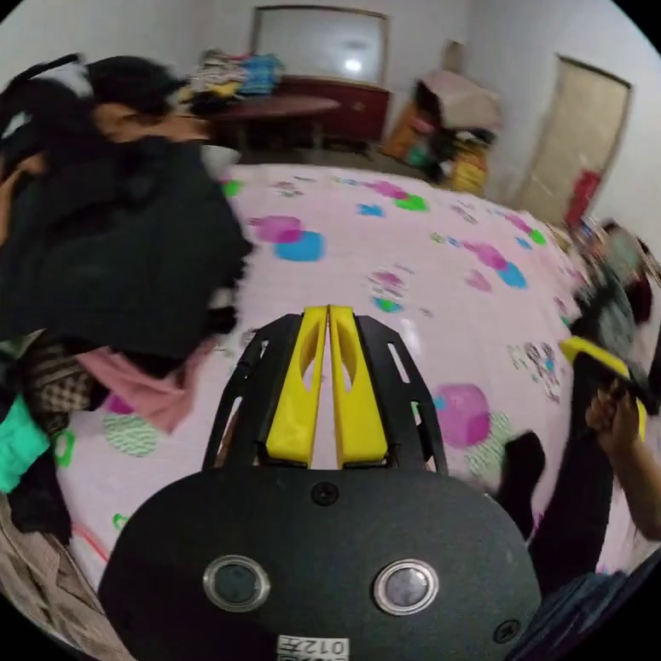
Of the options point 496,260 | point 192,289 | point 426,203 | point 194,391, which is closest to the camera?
point 192,289

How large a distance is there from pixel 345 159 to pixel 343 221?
233.1 cm

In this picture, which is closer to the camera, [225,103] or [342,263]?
[342,263]

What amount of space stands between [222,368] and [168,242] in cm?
20.2

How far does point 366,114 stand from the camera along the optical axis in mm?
1879

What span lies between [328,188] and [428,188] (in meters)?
0.367

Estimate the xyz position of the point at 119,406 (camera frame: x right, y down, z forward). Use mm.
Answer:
(-322, 125, 272)

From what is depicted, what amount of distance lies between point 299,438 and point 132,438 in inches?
14.11

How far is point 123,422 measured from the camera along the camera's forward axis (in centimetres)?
26.3

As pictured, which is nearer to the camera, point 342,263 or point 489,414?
point 489,414

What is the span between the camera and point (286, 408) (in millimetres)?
75

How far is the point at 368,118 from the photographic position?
1.914 meters

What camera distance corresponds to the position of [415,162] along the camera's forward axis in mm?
2316

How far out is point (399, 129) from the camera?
2138 mm

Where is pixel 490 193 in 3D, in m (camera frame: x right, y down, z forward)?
(1.568, -1.274, 1.777)

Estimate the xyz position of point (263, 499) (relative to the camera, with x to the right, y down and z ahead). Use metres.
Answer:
(-0.015, 0.040, 0.047)

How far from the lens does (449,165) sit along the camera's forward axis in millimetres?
1836

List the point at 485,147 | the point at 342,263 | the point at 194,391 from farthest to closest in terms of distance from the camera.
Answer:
the point at 485,147 → the point at 342,263 → the point at 194,391

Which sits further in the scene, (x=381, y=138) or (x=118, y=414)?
(x=381, y=138)

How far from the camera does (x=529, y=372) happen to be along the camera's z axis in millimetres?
398

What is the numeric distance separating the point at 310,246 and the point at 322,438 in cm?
37.5

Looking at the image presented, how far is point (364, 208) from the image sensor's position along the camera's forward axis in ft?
1.939

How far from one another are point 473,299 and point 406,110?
2913mm
